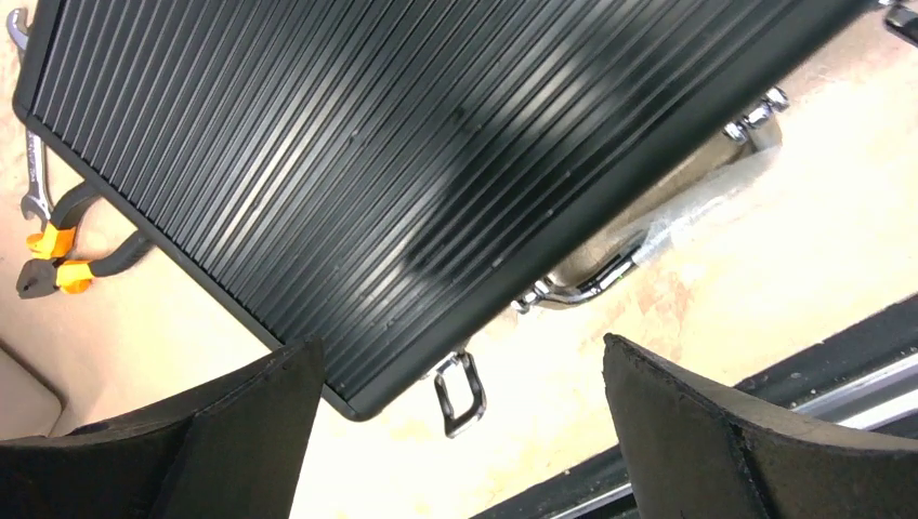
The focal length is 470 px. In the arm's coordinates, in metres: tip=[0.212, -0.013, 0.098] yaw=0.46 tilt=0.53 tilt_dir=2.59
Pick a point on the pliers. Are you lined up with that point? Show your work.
Pliers: pixel (52, 273)
Spot straight below the gripper: (483, 312)
Error right in the picture ≈ -0.310 m
Error up in the picture ≈ -0.038 m (measured parallel to the ground, though from here the point appears above the landing spot)
Picture right, in the arm's axes = (cos(yaw), sin(yaw)) = (cos(0.46), sin(0.46)) = (0.896, 0.444)
Picture up, in the arm's axes = (-sin(yaw), cos(yaw)) = (-0.444, 0.896)
Move = error right · picture right + error up · picture up = -0.310 · (0.896, 0.444) + (-0.038) · (-0.444, 0.896) = (-0.261, -0.172) m
Target = tip + move = (0.212, -0.013) + (-0.261, -0.172) = (-0.049, -0.185) m
Distance to move = √((-0.261)² + (-0.172)²) = 0.313 m
Lined up (within 0.02 m)? 0.313 ≥ 0.02, so no
